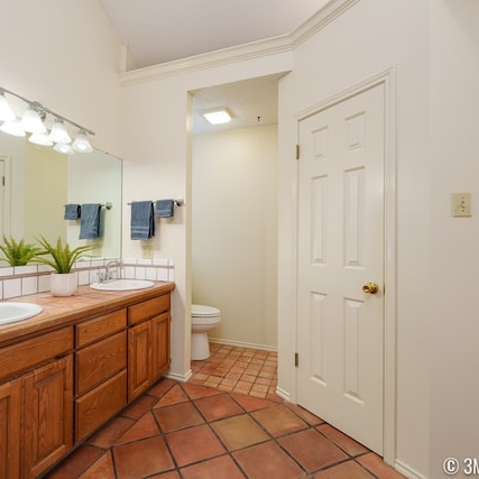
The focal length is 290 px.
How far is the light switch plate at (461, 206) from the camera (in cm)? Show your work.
Endpoints: (461, 192), (461, 217)
Real size ≈ 11.1 cm
Apparent size = 217 - 192 = 25 px
Depth = focal length * real size / apparent size = 290 * 11.1 / 25 = 128.8 cm
